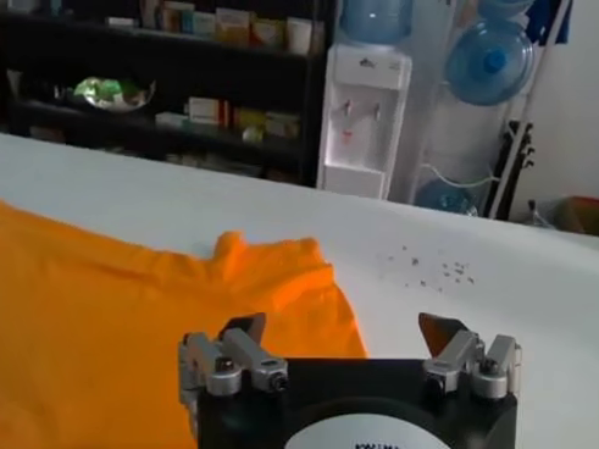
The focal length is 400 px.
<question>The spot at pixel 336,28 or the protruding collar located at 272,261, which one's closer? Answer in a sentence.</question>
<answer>Comparing how far the protruding collar located at 272,261 and the spot at pixel 336,28 are from the camera, the nearer is the protruding collar located at 272,261.</answer>
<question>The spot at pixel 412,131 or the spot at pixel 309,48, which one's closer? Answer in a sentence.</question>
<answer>Comparing how far the spot at pixel 309,48 and the spot at pixel 412,131 are from the camera, the nearer is the spot at pixel 309,48.</answer>
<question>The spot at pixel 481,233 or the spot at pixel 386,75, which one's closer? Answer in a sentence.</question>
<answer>Comparing how far the spot at pixel 386,75 and the spot at pixel 481,233 are from the camera, the nearer is the spot at pixel 481,233.</answer>
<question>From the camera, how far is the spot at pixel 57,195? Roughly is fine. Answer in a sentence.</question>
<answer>From the viewpoint of this photo, the spot at pixel 57,195 is 0.58 m away.</answer>
